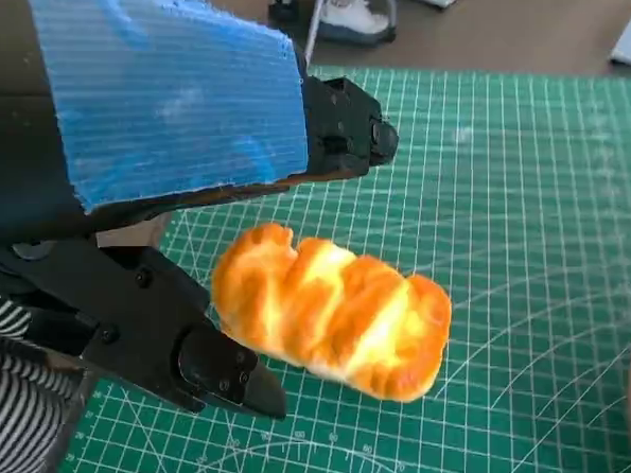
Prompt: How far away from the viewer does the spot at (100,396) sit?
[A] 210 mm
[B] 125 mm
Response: [A] 210 mm

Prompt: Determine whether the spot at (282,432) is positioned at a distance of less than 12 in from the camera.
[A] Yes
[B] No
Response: [A] Yes

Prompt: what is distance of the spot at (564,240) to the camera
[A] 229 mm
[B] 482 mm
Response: [A] 229 mm

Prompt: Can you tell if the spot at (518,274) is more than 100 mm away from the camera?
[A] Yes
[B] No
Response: [A] Yes

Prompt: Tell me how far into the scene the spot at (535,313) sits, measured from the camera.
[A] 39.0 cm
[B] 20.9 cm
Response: [B] 20.9 cm

